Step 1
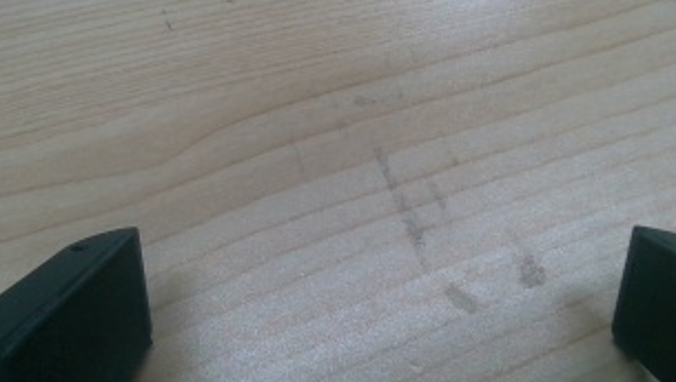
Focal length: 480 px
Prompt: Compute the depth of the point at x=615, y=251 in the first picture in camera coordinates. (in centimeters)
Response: 10.7

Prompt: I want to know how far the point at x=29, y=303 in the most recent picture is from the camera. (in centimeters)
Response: 6.1

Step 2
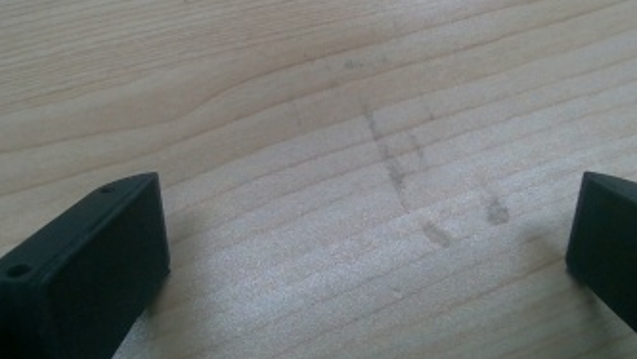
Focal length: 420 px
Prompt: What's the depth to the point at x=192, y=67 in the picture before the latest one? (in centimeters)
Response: 13.2

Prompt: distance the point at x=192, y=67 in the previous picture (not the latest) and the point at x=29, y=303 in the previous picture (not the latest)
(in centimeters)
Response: 8.6

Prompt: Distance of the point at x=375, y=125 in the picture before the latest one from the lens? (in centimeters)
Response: 12.3

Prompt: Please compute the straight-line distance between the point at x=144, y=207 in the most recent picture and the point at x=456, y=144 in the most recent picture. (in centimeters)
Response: 8.0

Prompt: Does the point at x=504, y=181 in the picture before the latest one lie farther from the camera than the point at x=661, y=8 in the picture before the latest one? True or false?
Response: false

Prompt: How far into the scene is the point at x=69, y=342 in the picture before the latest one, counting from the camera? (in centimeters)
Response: 6.4

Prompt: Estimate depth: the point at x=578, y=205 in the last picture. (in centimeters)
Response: 8.3

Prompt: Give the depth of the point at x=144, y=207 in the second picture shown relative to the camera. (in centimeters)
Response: 7.9

